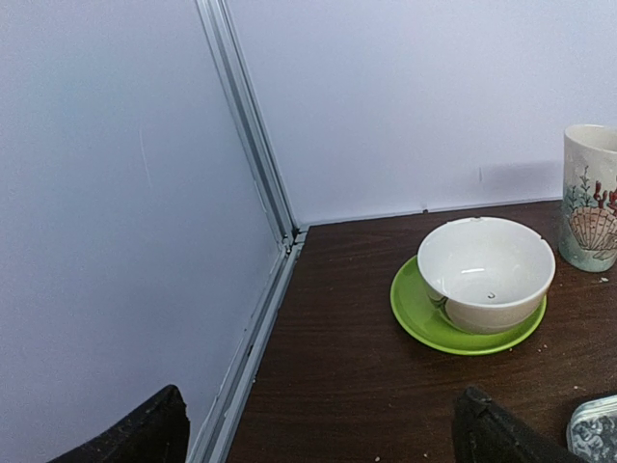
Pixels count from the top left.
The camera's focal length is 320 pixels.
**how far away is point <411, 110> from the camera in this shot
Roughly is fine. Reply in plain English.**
Point <411, 110> appears at a camera distance of 16 in.

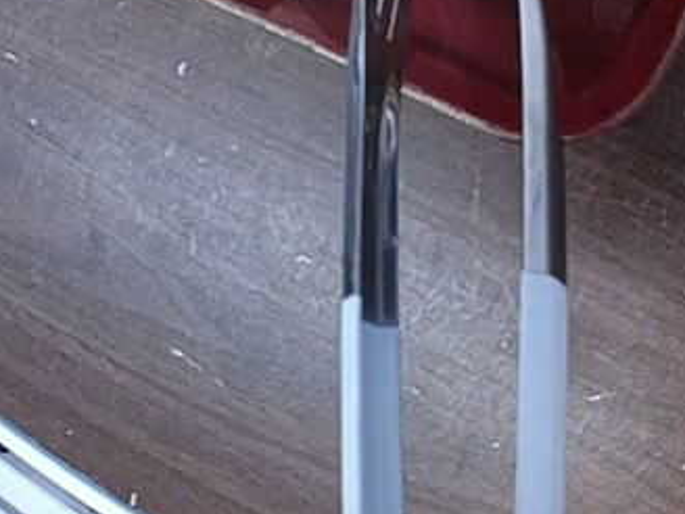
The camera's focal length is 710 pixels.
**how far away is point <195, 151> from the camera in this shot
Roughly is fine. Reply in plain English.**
Point <195, 151> appears at a camera distance of 8 in.

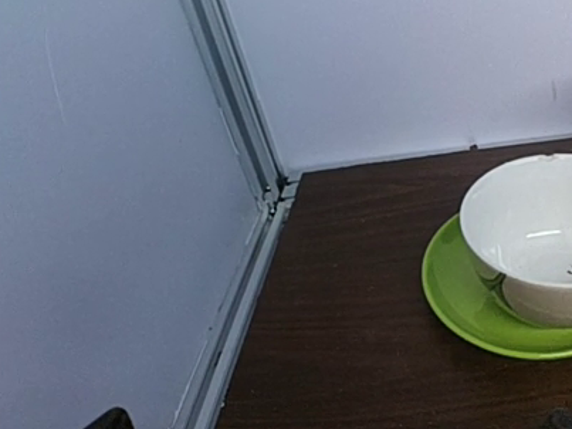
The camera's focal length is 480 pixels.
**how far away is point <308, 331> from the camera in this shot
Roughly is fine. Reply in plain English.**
Point <308, 331> appears at a camera distance of 12 in.

